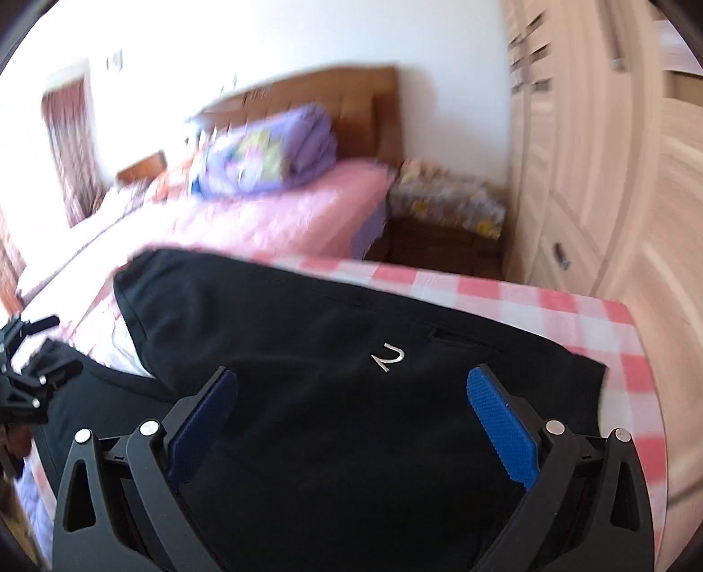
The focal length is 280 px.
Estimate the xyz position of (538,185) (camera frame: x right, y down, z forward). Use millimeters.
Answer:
(653, -357, 762)

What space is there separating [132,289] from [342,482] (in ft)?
1.859

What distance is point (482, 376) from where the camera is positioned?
9.5 centimetres

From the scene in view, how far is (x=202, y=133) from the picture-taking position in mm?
1686

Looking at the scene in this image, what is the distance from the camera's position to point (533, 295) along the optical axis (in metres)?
0.309

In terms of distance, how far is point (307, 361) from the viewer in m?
0.265

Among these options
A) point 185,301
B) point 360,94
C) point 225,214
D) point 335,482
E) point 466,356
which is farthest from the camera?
point 360,94

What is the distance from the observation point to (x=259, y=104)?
4.683 feet

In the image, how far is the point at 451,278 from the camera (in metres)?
0.357

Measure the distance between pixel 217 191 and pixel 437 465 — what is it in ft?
4.384

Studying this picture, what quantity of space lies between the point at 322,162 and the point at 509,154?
1001 mm

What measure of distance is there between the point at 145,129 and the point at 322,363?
3264 millimetres

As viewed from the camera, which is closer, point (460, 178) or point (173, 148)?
point (460, 178)

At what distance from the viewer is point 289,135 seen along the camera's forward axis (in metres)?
1.006

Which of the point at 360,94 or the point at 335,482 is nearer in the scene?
the point at 335,482

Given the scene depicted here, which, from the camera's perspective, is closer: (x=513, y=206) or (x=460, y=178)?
(x=513, y=206)

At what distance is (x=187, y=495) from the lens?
0.154 metres

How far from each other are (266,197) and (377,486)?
3.760 ft

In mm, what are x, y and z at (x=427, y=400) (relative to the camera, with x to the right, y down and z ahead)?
(63, 95, 211)

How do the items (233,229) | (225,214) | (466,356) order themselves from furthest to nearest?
(225,214), (233,229), (466,356)

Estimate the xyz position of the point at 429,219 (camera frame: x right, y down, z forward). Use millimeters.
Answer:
(366, -312, 1247)

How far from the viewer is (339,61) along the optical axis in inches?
47.62

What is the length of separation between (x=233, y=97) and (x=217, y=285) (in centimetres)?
181.4
